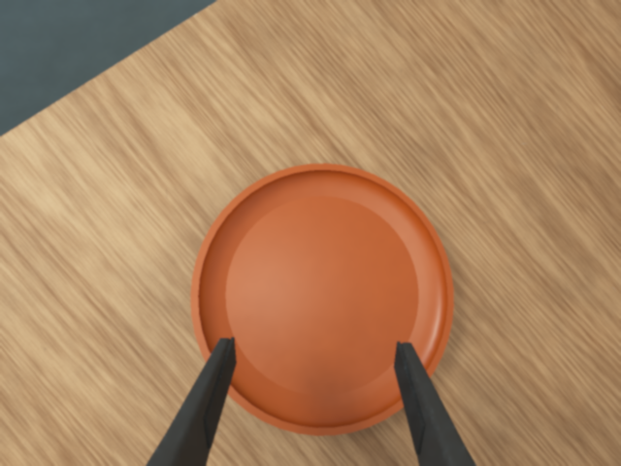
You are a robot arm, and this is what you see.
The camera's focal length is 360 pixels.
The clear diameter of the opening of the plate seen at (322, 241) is 13cm.
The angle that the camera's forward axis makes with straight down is 12°.
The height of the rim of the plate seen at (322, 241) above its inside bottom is 1cm.
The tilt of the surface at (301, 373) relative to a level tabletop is 0°.
